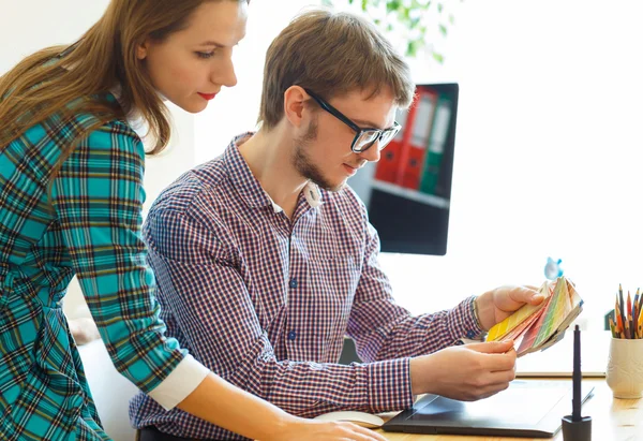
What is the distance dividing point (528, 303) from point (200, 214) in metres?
0.63

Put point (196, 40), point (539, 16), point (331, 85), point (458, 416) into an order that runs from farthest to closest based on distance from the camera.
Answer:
point (539, 16)
point (331, 85)
point (458, 416)
point (196, 40)

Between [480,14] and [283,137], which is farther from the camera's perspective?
[480,14]

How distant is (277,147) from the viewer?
1.68 m

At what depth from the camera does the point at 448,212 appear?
2.04m

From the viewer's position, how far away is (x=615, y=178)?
9.46ft

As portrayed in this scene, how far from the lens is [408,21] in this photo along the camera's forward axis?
10.3 ft

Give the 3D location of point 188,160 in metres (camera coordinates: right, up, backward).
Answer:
(-0.40, 0.18, -2.49)

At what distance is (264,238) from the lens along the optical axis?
1627 mm

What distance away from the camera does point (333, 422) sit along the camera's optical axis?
108 cm

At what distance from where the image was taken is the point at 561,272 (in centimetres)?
229

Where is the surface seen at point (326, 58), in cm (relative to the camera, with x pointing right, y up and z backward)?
(1, 32, -160)

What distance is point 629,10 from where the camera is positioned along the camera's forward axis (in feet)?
9.26

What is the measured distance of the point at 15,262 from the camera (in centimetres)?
104

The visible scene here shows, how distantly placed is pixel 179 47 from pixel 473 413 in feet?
2.39

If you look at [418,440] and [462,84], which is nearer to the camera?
[418,440]

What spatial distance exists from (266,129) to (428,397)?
0.65m

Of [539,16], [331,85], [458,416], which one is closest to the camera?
[458,416]

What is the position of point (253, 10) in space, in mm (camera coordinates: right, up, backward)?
(-241, 745, -2912)

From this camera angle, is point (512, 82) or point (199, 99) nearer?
point (199, 99)

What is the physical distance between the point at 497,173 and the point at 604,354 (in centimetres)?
144

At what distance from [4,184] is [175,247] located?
20.3 inches

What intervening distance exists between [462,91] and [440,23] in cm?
27
